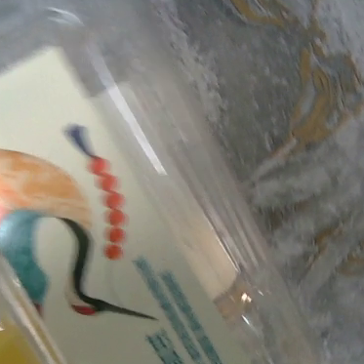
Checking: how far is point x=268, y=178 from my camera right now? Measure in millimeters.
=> I'd say 122mm.
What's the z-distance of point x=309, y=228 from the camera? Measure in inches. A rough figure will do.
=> The depth is 5in.
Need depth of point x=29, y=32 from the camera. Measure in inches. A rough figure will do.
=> The camera is 5in from point x=29, y=32.
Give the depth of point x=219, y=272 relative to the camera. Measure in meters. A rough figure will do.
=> It's about 0.13m away.
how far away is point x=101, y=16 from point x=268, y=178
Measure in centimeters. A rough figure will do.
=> Close to 7cm.
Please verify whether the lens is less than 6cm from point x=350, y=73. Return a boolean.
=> false
